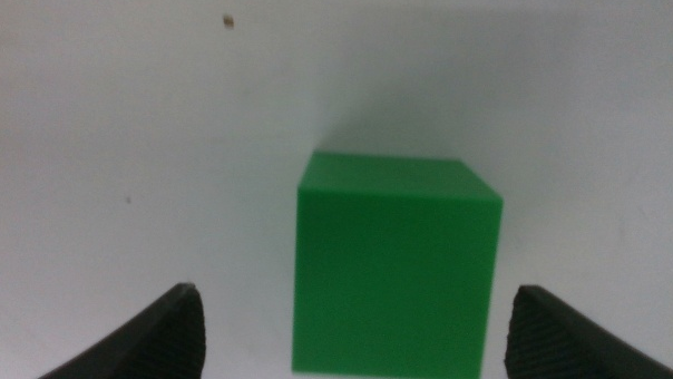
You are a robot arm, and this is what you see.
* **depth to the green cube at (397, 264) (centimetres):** 12
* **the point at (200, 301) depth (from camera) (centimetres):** 11
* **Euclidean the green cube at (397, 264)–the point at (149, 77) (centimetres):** 10
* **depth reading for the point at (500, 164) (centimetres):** 17
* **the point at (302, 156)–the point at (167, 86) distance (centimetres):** 5
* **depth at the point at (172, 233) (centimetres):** 17
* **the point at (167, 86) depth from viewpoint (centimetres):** 16
